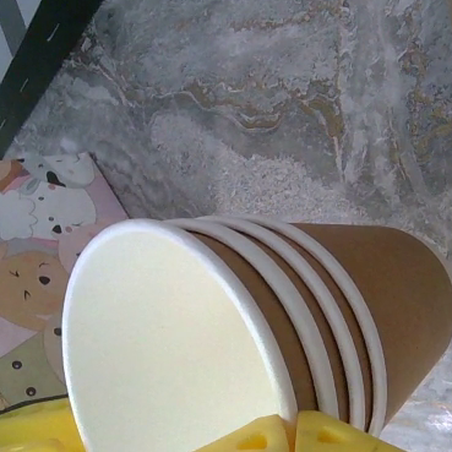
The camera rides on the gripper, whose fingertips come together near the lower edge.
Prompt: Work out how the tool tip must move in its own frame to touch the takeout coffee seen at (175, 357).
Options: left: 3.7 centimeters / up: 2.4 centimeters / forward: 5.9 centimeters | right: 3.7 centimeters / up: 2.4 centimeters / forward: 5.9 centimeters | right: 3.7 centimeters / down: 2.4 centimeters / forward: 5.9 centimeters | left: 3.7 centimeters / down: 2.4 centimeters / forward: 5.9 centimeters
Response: left: 3.7 centimeters / down: 2.4 centimeters / forward: 5.9 centimeters

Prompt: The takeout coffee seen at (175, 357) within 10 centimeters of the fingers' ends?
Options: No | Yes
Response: Yes

